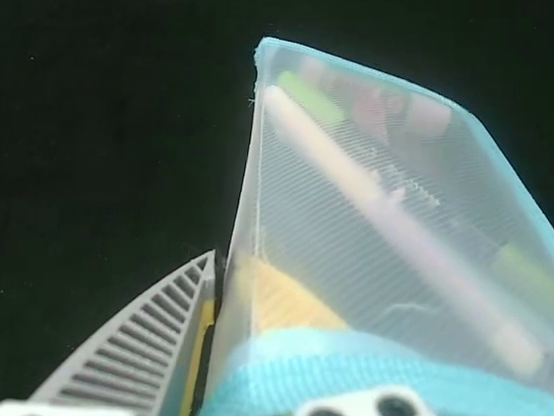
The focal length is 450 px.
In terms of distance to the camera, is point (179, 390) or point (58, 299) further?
point (58, 299)

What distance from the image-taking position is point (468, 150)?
0.237 metres

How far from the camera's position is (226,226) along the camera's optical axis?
0.767 ft

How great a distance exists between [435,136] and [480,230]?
0.177ft

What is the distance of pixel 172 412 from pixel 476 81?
239 millimetres

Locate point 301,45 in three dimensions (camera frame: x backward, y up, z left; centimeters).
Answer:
(-24.4, 8.9, -1.3)

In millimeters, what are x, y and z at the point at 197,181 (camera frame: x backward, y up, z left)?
(-234, 14, 42)

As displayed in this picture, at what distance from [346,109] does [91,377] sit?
7.42 inches

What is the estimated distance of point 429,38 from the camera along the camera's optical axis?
0.824 feet

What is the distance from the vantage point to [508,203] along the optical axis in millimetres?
225

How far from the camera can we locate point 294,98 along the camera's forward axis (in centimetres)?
23.4

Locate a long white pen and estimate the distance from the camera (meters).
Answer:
[398, 219], 0.216 meters

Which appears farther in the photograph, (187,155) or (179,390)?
(187,155)

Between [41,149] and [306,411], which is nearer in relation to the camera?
[306,411]

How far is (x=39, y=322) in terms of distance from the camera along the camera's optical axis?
0.725 ft

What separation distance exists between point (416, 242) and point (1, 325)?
0.204 meters

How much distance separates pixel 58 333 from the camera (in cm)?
22.2

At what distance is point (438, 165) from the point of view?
0.233 metres
